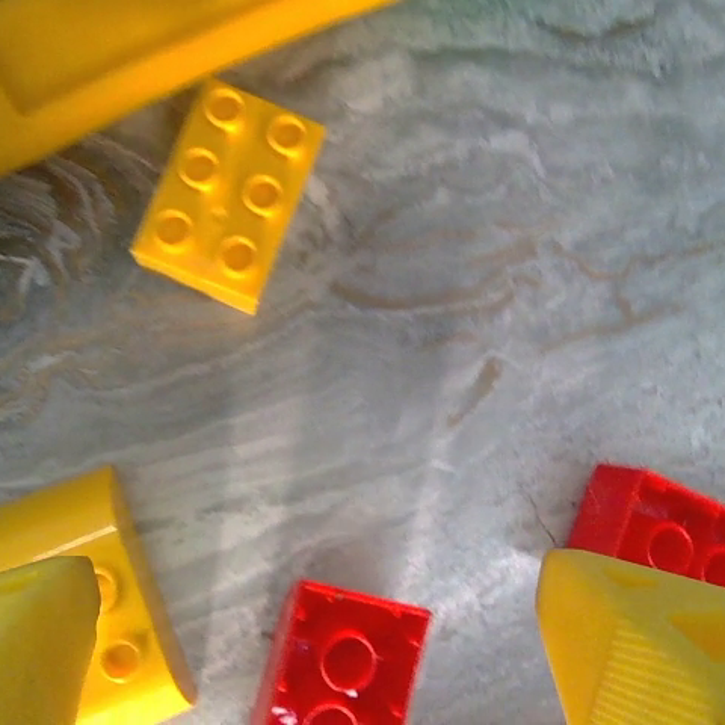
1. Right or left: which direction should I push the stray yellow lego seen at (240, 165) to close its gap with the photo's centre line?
right
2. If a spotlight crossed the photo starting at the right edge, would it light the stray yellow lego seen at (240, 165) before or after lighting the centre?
after
